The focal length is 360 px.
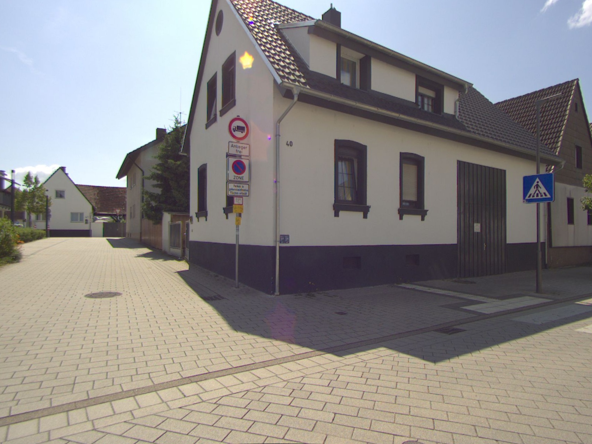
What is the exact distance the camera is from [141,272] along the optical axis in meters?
11.8

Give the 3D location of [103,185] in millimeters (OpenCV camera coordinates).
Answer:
(-36825, -6641, 68025)

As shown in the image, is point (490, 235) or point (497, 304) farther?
point (490, 235)

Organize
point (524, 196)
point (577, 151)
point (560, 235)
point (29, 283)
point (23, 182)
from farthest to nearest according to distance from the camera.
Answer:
point (23, 182), point (577, 151), point (560, 235), point (524, 196), point (29, 283)

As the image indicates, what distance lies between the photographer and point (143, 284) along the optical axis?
9517mm

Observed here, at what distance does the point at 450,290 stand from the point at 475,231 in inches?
194

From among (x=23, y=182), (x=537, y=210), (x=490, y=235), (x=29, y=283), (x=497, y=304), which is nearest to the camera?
(x=497, y=304)

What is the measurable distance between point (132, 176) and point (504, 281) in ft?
102

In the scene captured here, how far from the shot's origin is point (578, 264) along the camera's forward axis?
18270mm

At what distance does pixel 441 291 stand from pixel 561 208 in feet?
42.0

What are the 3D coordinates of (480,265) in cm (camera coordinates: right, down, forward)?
(682, 156, 1380)

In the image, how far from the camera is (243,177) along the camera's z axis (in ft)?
31.1

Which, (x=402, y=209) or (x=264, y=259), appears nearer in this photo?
(x=264, y=259)

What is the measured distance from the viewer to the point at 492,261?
46.8 ft

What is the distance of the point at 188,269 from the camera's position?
12403 millimetres

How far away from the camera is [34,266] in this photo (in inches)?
489

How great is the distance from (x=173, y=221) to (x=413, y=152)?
37.1ft

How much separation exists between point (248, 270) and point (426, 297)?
437 cm

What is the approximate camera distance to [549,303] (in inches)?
336

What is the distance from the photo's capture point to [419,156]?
11.7 metres

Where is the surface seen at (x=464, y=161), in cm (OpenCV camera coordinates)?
(598, -208, 1329)

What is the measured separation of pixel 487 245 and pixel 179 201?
14580 millimetres

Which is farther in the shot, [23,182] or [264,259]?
[23,182]
